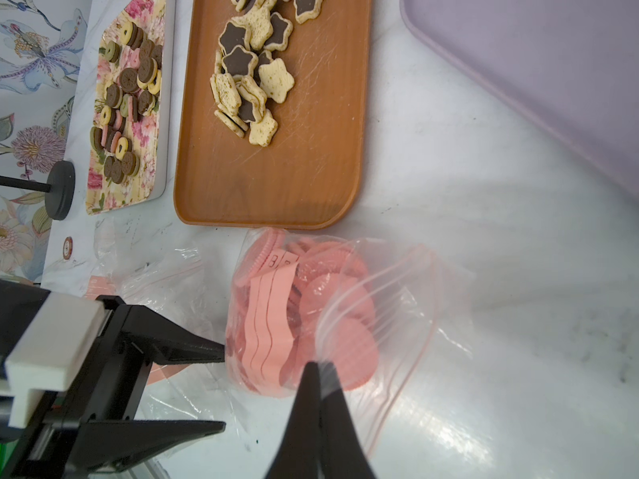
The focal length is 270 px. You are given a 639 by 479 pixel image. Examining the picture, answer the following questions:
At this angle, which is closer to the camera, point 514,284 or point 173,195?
point 514,284

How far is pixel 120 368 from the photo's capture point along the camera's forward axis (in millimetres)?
179

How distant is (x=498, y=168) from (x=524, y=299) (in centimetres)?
6.5

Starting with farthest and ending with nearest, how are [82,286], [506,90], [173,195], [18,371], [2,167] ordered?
[2,167], [82,286], [173,195], [506,90], [18,371]

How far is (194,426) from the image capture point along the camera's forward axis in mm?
171

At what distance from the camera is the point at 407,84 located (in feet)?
0.566

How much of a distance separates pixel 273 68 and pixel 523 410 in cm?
26.4

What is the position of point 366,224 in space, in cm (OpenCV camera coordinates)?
(3.2, -1.0, 18.3)

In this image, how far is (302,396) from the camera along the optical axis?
7.8 centimetres

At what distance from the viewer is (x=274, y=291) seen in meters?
0.139

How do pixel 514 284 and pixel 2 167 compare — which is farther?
pixel 2 167

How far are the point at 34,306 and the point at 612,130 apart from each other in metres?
0.273

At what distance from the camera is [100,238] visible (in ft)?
1.371

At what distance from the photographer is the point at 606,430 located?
11.9 centimetres

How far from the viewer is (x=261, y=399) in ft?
0.736

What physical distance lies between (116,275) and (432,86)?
0.435 meters

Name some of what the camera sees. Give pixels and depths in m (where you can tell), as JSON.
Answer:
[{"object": "orange tray", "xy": [276, 178], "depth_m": 0.228}, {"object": "ziploc bag", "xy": [412, 290]}]

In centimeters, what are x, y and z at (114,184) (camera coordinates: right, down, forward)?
(-31.0, -7.8, 40.2)
